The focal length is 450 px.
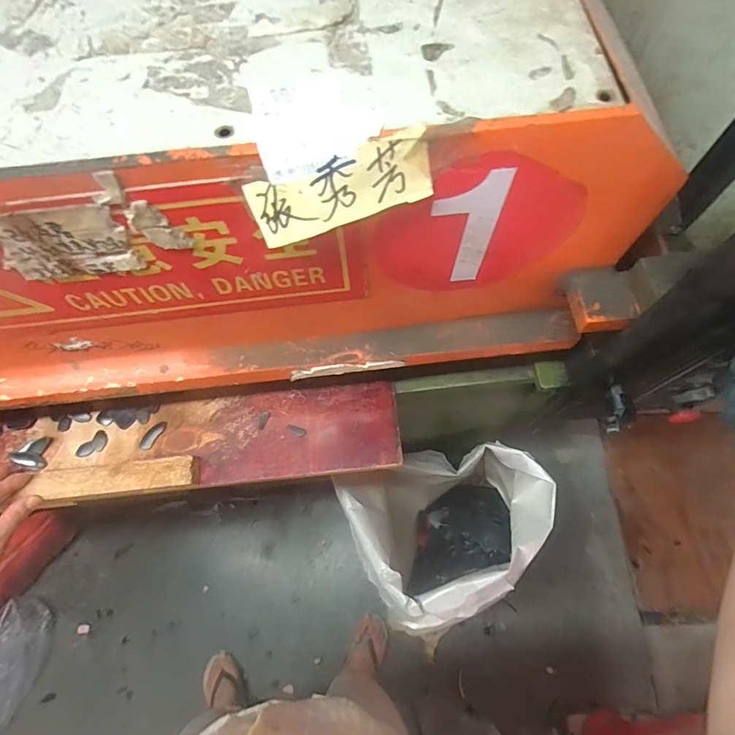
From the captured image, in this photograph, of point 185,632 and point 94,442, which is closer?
point 94,442

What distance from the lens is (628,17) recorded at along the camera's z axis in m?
0.485

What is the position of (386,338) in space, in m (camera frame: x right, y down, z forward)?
(0.018, -0.028, 0.438)

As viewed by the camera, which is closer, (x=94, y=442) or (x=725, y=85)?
(x=725, y=85)

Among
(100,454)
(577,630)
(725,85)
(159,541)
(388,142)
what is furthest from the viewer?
(159,541)

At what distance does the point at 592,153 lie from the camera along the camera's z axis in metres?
0.253

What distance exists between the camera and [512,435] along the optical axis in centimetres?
140.8

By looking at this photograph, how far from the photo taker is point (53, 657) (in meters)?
1.189

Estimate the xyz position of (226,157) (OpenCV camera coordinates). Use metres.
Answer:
(-0.072, -0.108, 0.230)

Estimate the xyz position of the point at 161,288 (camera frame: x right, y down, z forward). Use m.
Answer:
(-0.153, -0.058, 0.332)

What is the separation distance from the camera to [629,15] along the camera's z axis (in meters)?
0.483

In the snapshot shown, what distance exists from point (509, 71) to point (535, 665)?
1.343 m

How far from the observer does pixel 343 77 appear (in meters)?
0.250

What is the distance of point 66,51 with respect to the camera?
260mm

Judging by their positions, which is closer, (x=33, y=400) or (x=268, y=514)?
(x=33, y=400)

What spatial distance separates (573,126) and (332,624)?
130.1 centimetres

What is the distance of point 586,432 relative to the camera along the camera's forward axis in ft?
4.347

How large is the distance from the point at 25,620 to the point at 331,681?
32.51 inches

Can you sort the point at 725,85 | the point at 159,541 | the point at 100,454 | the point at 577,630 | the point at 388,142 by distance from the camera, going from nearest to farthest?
the point at 388,142 < the point at 725,85 < the point at 100,454 < the point at 577,630 < the point at 159,541

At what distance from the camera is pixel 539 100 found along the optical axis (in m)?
0.242

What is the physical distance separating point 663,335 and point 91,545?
4.999 feet

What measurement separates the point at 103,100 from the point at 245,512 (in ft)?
4.098

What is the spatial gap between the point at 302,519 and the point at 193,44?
1240 mm
